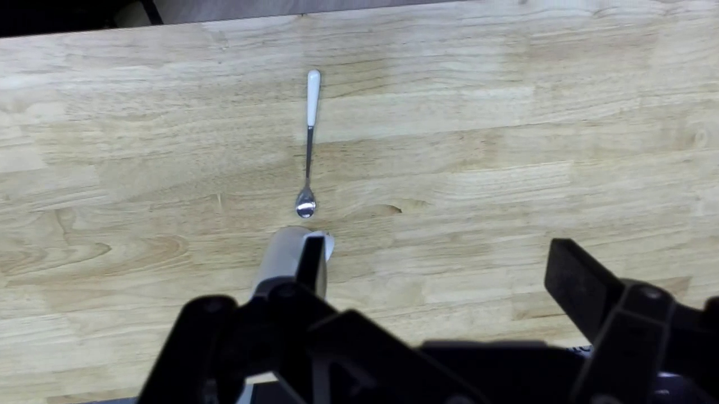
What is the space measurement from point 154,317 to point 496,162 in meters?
0.505

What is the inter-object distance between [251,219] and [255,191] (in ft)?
0.129

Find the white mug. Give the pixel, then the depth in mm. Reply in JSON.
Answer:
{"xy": [278, 255], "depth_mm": 485}

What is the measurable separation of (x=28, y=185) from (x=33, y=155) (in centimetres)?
4.0

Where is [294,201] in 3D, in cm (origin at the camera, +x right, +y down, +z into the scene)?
(-8.3, -0.3, 51.3)

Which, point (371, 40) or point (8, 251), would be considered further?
point (8, 251)

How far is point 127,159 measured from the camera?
473 mm

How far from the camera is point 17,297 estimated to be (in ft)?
1.776

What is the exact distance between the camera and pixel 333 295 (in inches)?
22.82

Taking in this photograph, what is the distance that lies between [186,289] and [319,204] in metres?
0.221

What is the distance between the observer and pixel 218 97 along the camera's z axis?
0.451m

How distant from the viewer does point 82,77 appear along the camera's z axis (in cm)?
43.2

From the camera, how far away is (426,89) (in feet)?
1.524

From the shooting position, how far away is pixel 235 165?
486 mm

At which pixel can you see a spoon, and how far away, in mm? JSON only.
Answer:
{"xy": [309, 143], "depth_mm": 479}

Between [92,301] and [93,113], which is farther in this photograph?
[92,301]

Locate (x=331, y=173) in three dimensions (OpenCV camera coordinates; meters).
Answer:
(-0.037, -0.038, 0.499)

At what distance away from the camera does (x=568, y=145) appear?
50.8 cm

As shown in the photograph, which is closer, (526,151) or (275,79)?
(275,79)
